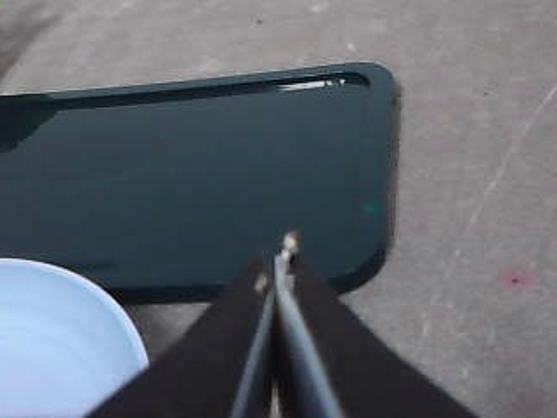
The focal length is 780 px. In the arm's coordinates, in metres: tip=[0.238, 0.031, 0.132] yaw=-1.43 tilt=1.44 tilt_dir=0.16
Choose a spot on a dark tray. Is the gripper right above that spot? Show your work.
Dark tray: pixel (160, 179)
Going straight down, the gripper lands: below the picture
Error right in the picture ≈ -0.072 m
Error up in the picture ≈ 0.217 m
Picture right, in the arm's axes = (cos(yaw), sin(yaw)) = (cos(-1.43), sin(-1.43)) = (0.140, -0.990)
Picture up, in the arm's axes = (-sin(yaw), cos(yaw)) = (0.990, 0.140)
Move = error right × picture right + error up × picture up = -0.072 × (0.140, -0.990) + 0.217 × (0.990, 0.140) = (0.205, 0.102) m
New position = tip + move = (0.238, 0.031) + (0.205, 0.102) = (0.443, 0.133) m
Distance to move = √(0.205² + 0.102²) = 0.229 m
Lined up (within 0.02 m)? 0.229 ≥ 0.02, so no
